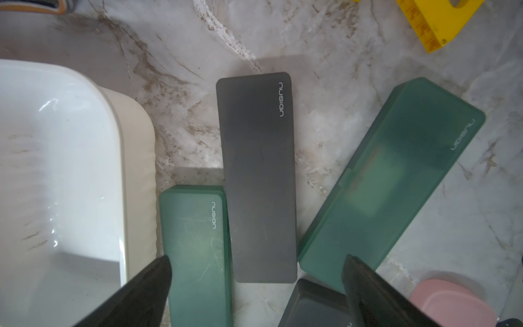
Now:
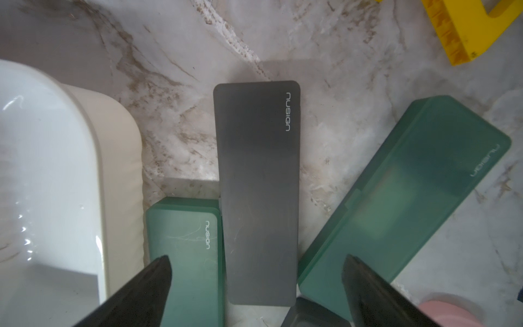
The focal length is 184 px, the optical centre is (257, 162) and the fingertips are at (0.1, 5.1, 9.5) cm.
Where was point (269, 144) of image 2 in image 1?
[266, 129]
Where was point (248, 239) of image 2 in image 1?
[250, 218]
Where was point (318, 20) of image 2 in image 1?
[305, 21]
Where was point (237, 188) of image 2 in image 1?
[240, 172]
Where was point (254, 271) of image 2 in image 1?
[257, 249]
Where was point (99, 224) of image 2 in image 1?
[122, 211]
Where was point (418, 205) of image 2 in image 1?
[405, 181]
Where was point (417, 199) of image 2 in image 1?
[404, 175]
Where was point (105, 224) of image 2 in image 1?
[126, 212]
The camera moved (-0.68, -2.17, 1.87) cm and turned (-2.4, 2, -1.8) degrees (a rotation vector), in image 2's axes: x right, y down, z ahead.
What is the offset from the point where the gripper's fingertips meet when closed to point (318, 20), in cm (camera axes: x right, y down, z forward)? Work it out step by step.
In image 1: (305, 21)
Lens distortion: small
With the camera's turn undone = (305, 21) rotated by (2.4, -2, 1.8) degrees = (304, 11)
Parallax in x = 304 − 318 = -14 px
Pixels from centre = 304 − 257 = 47 px
Depth = (focal length × move right − pixels from centre × move ahead) / parallax = (184 × (-0.68) − 47 × 1.87) / (-14) = (-125.12 − 87.89) / (-14) = -213.01 / (-14) = 15.2 cm
Right of the camera ≈ 5.0 cm
Down from the camera ≈ -11.0 cm
Offset = (right, down, depth) − fingertips = (5.0, -11.0, 15.2) − (0.1, 5.1, 9.5) = (4.9, -16.1, 5.7) cm
Would closing now pinch that exact spot? no
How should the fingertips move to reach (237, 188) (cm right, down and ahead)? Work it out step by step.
In image 1: (240, 172)
Lens distortion: small
With the camera's turn undone = (240, 172) rotated by (2.4, -2, 1.8) degrees = (233, 164)
Parallax in y = 164 − 188 = -24 px
Pixels from centre = 164 − 162 = 2 px
Depth = (focal length × move down − pixels from centre × move ahead) / parallax = (184 × (-2.17) − 2 × 1.87) / (-24) = (-399.28 − 3.74) / (-24) = -403.02 / (-24) = 16.8 cm
Right of the camera ≈ -1.8 cm
Down from the camera ≈ 2.2 cm
Offset = (right, down, depth) − fingertips = (-1.8, 2.2, 16.8) − (0.1, 5.1, 9.5) = (-1.9, -2.9, 7.3) cm
Would closing now pinch that exact spot? no
